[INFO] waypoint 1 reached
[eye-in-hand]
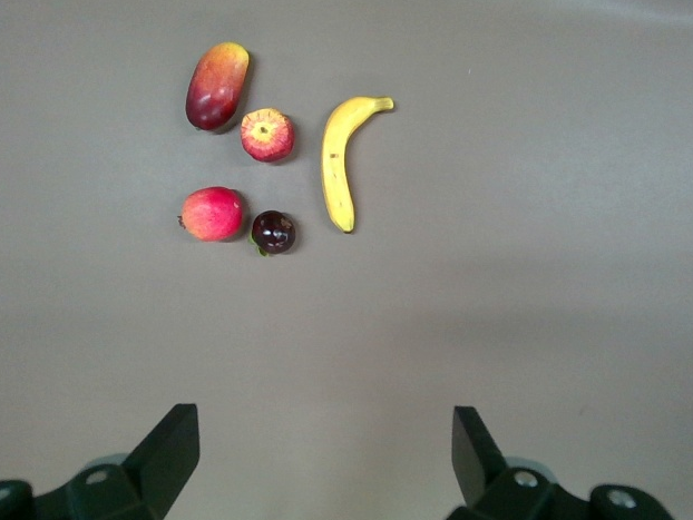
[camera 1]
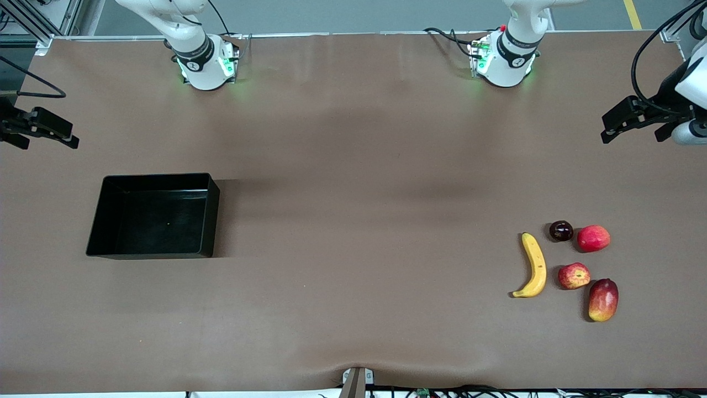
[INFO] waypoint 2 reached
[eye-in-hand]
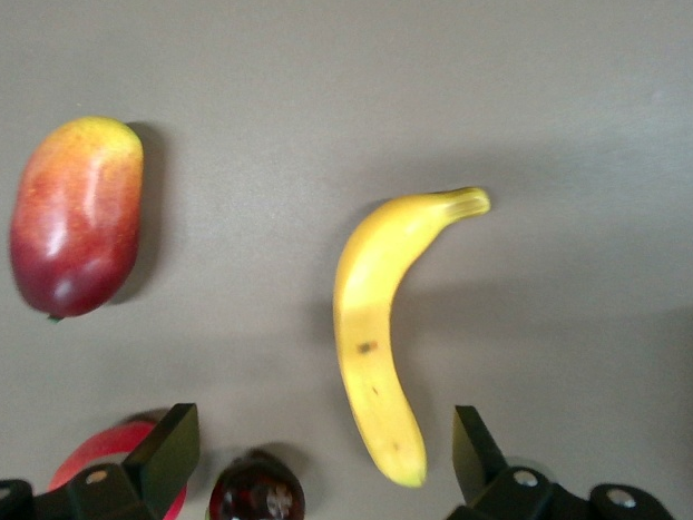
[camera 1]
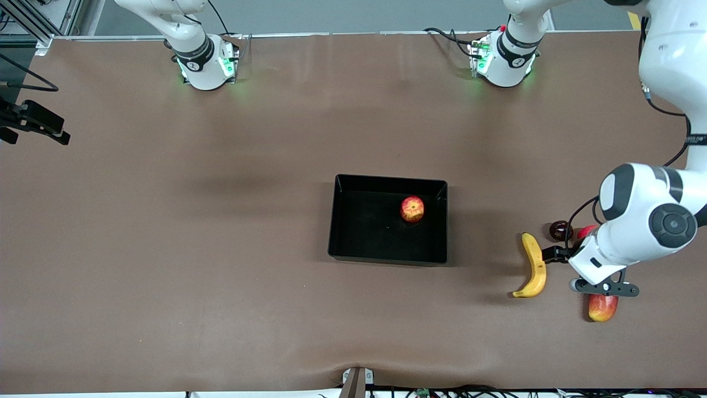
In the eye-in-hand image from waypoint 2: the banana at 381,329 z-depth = 24.6 cm
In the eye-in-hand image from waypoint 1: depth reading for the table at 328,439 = 66.8 cm
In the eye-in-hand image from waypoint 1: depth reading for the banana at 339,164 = 58.3 cm
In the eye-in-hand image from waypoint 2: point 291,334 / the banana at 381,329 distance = 7.1 cm
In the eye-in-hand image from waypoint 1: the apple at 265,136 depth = 55.7 cm
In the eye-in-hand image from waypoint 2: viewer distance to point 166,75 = 26.9 cm
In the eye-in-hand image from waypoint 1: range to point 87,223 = 64.5 cm
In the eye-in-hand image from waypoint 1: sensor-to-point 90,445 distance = 68.7 cm
